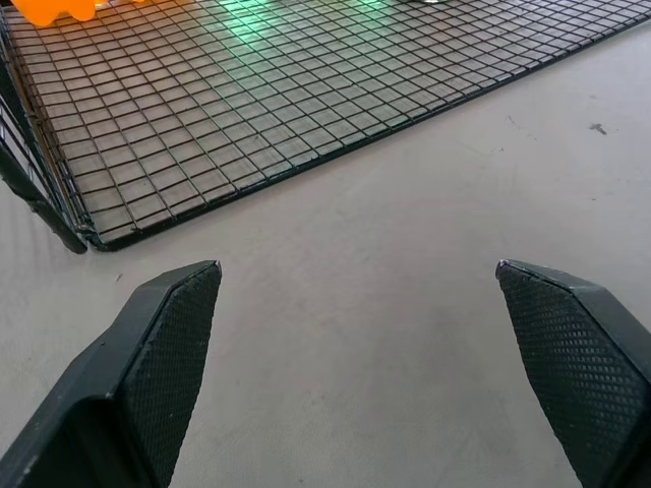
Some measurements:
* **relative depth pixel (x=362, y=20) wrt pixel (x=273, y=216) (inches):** 4.3
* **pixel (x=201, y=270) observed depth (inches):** 3.6
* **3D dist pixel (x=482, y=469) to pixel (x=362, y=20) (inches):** 10.2
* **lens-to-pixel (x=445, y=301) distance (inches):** 5.1
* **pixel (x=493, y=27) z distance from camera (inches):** 10.2
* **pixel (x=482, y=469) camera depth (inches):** 3.8
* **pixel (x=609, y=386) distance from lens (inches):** 2.4
